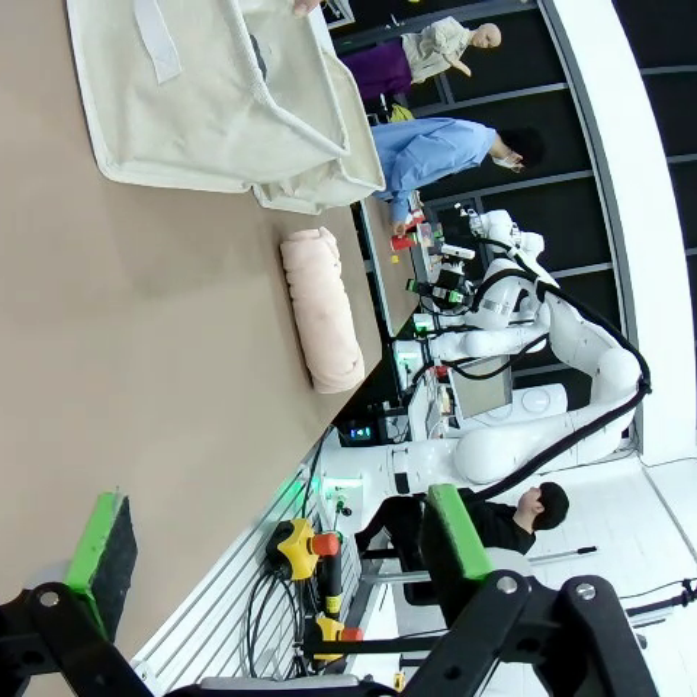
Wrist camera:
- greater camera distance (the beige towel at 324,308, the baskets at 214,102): the beige towel
